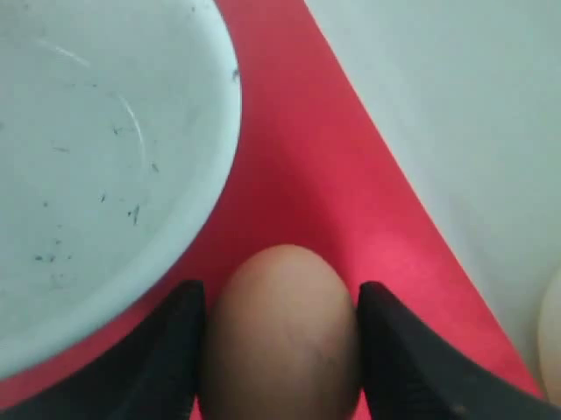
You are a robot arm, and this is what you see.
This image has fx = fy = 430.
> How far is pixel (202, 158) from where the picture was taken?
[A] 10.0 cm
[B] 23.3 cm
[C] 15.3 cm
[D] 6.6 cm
A
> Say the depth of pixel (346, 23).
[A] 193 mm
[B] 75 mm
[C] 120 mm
A
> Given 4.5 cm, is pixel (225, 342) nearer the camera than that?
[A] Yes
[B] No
B
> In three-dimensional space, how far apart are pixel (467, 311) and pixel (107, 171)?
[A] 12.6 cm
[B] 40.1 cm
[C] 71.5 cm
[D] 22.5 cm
A
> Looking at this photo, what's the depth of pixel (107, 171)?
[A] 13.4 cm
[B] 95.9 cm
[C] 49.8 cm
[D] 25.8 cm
A
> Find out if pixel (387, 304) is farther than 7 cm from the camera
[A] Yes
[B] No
A
